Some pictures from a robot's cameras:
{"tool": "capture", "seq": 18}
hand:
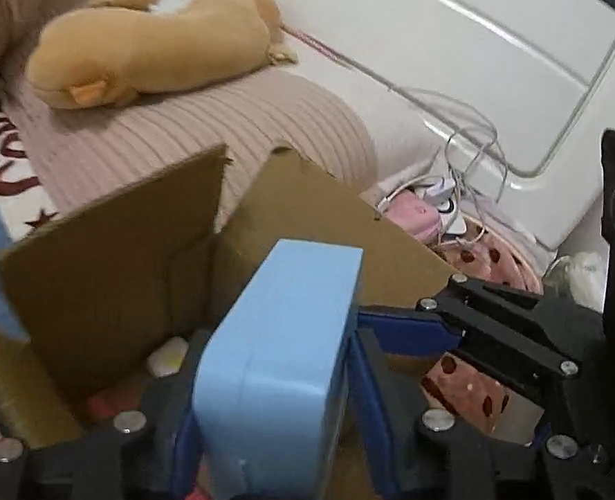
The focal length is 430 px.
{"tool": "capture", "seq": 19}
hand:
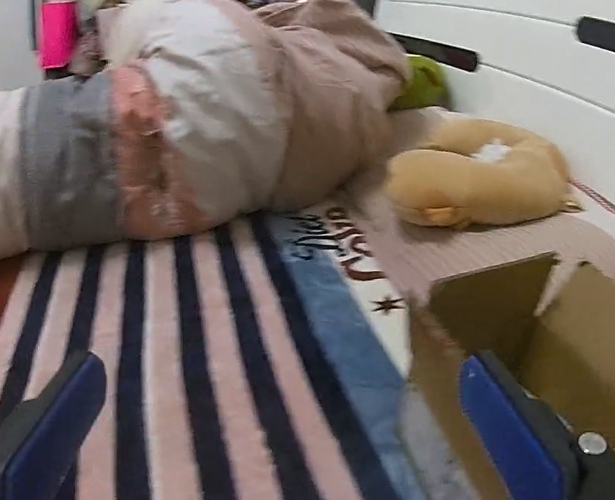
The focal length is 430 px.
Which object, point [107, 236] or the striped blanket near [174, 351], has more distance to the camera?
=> point [107, 236]
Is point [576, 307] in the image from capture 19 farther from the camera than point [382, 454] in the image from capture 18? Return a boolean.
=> true
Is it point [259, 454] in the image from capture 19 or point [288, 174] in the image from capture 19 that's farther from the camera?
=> point [288, 174] in the image from capture 19
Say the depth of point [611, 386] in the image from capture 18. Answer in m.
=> 0.110
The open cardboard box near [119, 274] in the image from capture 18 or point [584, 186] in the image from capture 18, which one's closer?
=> open cardboard box near [119, 274] in the image from capture 18
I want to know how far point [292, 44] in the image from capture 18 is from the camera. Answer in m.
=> 0.553
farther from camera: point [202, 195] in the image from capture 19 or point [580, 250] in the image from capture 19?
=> point [202, 195] in the image from capture 19
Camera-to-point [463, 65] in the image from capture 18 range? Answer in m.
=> 0.503
